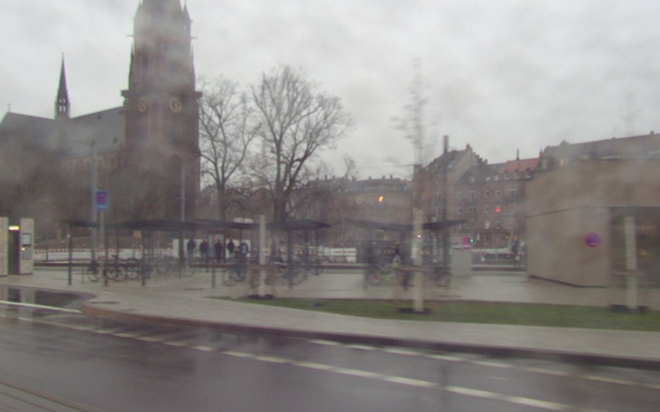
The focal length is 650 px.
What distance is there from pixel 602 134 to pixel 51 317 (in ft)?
62.7

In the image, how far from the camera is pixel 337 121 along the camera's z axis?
73063 millimetres

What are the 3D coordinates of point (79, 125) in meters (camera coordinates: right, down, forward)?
(-7.92, -2.46, 20.37)

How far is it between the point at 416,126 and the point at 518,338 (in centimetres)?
625

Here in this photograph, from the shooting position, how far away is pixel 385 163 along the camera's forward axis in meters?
15.1

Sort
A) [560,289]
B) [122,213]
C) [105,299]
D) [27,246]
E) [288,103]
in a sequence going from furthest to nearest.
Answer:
[288,103] > [27,246] > [560,289] > [122,213] > [105,299]

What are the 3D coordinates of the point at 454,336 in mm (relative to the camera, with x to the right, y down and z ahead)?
(1978, 2031, 10403)

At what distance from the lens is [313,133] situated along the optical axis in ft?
230

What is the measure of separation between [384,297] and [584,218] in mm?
7875

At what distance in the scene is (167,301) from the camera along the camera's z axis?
1814 cm

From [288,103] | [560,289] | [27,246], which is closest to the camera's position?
[560,289]

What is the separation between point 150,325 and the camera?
12864 millimetres

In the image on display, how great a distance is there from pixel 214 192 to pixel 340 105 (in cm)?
1713

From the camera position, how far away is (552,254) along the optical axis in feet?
91.5

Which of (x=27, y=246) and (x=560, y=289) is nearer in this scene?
(x=560, y=289)

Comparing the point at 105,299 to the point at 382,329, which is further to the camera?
the point at 105,299

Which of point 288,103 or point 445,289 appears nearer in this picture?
point 445,289

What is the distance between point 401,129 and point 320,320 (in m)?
4.90

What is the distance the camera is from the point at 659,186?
23623 millimetres

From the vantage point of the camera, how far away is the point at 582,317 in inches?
619

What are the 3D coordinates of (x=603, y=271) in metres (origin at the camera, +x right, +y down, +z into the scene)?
(9.78, 2.31, 23.58)

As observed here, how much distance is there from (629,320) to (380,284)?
1234 cm

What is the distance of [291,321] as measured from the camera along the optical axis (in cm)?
1268
